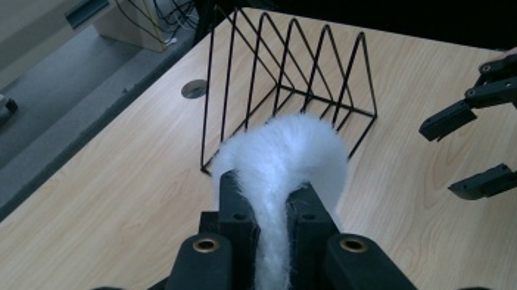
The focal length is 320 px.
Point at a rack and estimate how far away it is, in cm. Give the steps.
Location: (292, 81)
Edge pixels: (206, 89), (374, 102)
Apparent size = sqrt((374 - 206)**2 + (102 - 89)**2) = 169 px
Real size ~ 25.8 cm
Distance = focal length * real size / apparent size = 320 * 25.8 / 169 = 48.9 cm
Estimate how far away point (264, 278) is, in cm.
8.3
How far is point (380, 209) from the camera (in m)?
0.352
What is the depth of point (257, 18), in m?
0.631
